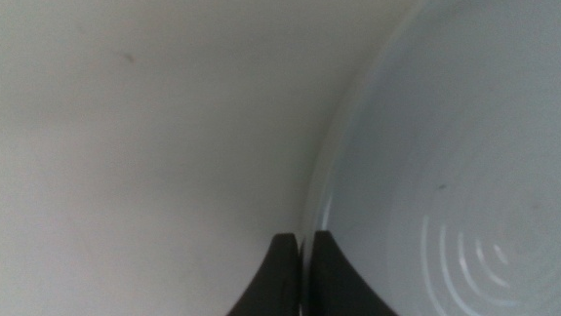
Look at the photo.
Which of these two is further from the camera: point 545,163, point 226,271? That would be point 545,163.
